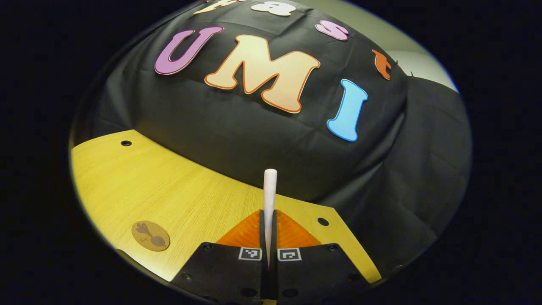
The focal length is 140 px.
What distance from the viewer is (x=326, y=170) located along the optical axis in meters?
0.527

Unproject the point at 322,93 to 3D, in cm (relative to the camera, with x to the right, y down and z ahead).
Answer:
(18.8, -25.6, 42.7)

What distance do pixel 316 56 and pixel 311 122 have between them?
1.028 ft

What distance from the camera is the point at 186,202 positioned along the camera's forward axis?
0.285 meters

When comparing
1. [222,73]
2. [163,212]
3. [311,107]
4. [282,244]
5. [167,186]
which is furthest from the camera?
[311,107]

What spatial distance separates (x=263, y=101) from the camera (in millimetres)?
416

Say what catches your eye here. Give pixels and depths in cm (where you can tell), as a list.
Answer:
- white toothbrush [269,188]: 13.8 cm
- round brown coaster [150,235]

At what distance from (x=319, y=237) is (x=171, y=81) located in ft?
2.659

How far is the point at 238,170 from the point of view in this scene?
0.502 meters

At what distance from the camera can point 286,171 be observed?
1.695ft

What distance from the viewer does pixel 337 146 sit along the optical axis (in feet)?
1.623

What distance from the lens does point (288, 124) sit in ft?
1.488

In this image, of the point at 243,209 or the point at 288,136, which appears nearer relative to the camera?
the point at 243,209

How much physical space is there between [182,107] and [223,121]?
0.174m

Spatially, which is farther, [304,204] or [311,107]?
[304,204]

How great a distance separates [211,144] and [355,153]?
0.590 m

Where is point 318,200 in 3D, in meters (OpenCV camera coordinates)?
(0.226, 0.244, 0.583)

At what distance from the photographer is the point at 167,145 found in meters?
0.434
